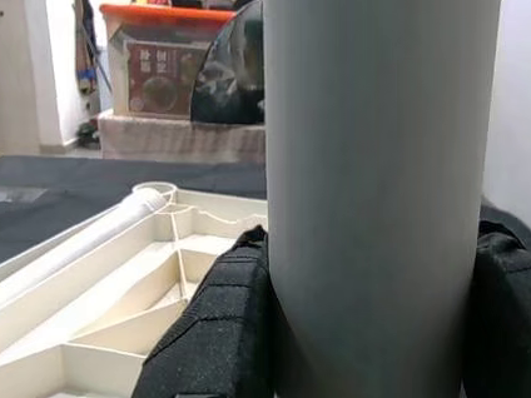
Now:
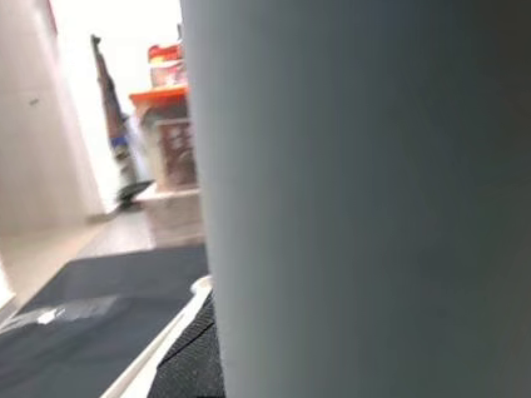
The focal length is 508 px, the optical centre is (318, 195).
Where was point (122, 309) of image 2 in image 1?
[50, 202]
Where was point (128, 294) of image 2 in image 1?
[61, 191]
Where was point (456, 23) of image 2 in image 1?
out of view
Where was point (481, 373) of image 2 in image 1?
out of view
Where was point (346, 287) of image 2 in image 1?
out of view
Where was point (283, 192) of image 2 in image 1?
out of view
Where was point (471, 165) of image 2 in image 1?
out of view
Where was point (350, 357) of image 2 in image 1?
out of view
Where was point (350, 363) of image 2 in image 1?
out of view
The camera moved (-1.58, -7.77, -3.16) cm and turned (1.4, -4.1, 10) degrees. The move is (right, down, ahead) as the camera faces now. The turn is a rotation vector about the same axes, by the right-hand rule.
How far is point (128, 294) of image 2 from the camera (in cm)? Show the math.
Same point in image 1: (61, 191)
Lens distortion: small
Without the rotation = (61, 191) rotated by (-1.4, 4.1, -10) degrees = (109, 243)
Shift in y = 243 − 294 = -51 px
Pixels from centre = 243 − 195 = 48 px
Depth = (focal length × move down − pixels from centre × move ahead) ÷ shift = (508 × (-7.77) − 48 × (-3.16)) ÷ (-51) = (-3947.16 − (-151.68)) ÷ (-51) = -3795.48 ÷ (-51) = 74.4 cm
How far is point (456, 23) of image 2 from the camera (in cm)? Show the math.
Same point in image 1: out of view, so can't triangulate
Depth ≈ 3.9 cm
